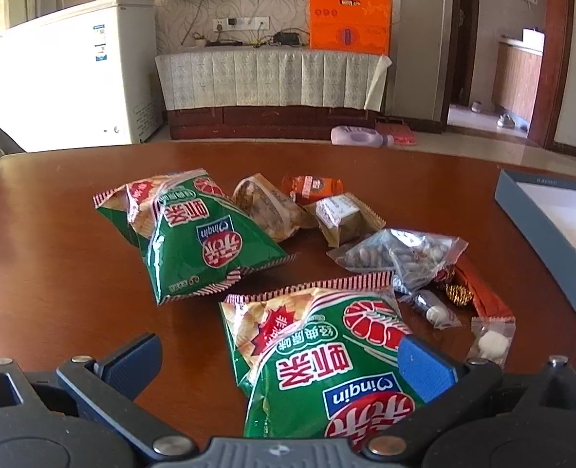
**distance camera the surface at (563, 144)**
219 centimeters

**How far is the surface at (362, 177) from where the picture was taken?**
46 centimeters

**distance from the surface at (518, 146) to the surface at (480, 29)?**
156 centimeters

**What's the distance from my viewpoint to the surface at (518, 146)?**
221 centimeters

